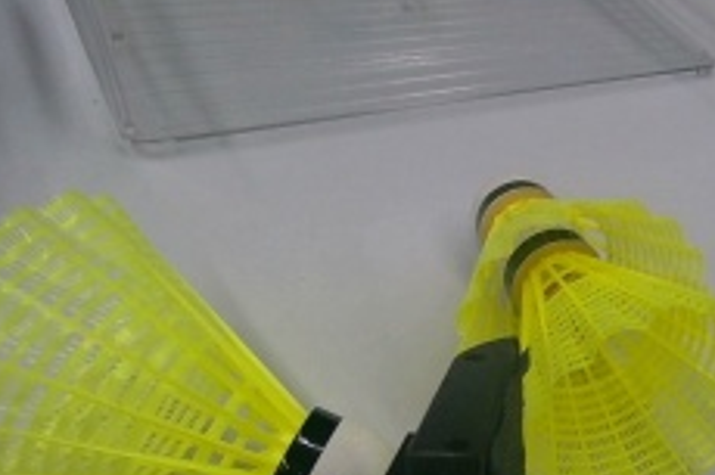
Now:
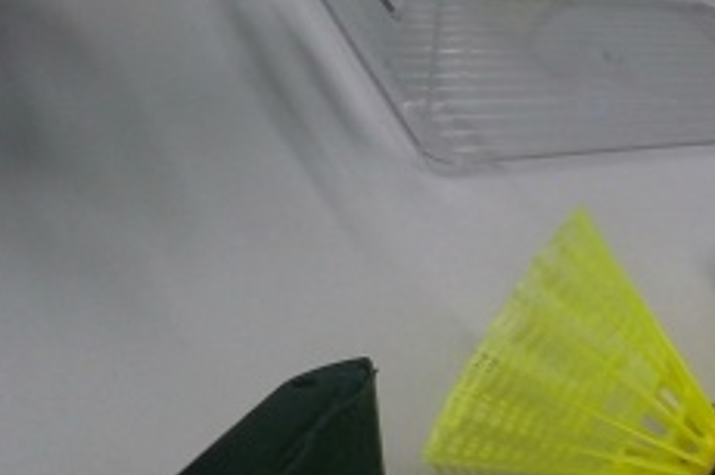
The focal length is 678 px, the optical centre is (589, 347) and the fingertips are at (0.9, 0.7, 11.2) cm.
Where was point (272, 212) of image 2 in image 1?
out of view
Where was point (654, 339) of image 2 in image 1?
[185, 333]
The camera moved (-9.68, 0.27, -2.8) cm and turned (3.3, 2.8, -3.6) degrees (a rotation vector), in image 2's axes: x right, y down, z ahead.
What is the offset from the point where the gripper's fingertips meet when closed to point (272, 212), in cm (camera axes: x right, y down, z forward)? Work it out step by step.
In image 1: out of view, so can't triangulate
Depth ≈ 20.4 cm
Right of the camera = (x - centre x) × depth / focal length = (272 - 589) × 20.4 / 678 = -9.5 cm
Down from the camera = (y - centre y) × depth / focal length = (212 - 347) × 20.4 / 678 = -4.1 cm
Offset = (right, down, depth) - fingertips = (-9.5, -4.1, 20.4) - (0.9, 0.7, 11.2) = (-10.4, -4.8, 9.2) cm
Is that point where the fingertips would close? no
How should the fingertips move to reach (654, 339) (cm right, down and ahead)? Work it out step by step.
In image 1: (185, 333)
Lens distortion: small
Corrected for the turn = (185, 333) rotated by (-3.3, -2.8, 3.6) degrees = (140, 345)
Parallax in x = 140 - 654 = -514 px
Pixels from centre = 140 - 589 = -449 px
Depth = (focal length × move right - pixels from centre × move ahead) / parallax = (678 × (-9.68) - (-449) × (-2.8)) / (-514) = (-6563.04 - 1257.2) / (-514) = -7820.24 / (-514) = 15.2 cm
Right of the camera = (x - centre x) × depth / focal length = (654 - 589) × 15.2 / 678 = 1.5 cm
Down from the camera = (y - centre y) × depth / focal length = (339 - 347) × 15.2 / 678 = -0.2 cm
Offset = (right, down, depth) - fingertips = (1.5, -0.2, 15.2) - (0.9, 0.7, 11.2) = (0.6, -0.9, 4.0) cm
Is that point where the fingertips would close? no
